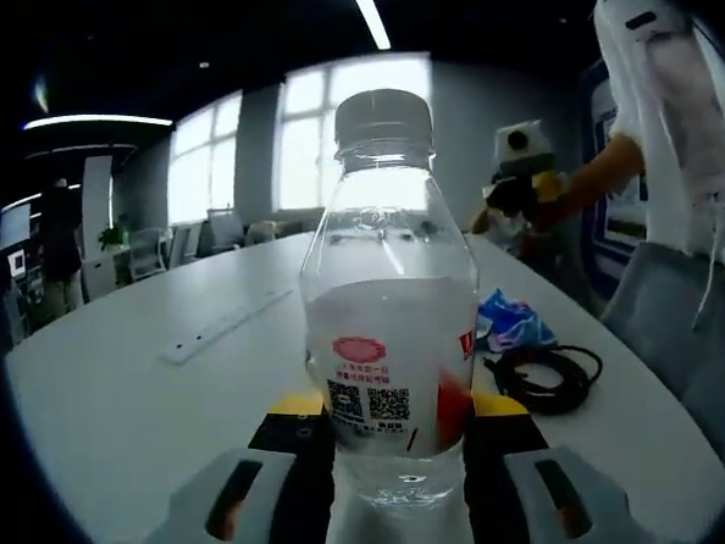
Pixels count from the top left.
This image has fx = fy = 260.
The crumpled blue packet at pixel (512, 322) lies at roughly 28.1 cm from the camera.
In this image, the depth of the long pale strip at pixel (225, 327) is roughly 34.1 cm.
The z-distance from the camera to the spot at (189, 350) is 27.0 cm.
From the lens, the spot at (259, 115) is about 256.0 cm away.
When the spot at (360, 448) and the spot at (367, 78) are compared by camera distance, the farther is the spot at (367, 78).
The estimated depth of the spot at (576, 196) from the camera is 24.9 cm.
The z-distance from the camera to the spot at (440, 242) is 6.6 cm.
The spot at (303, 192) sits 272.5 cm from the camera.
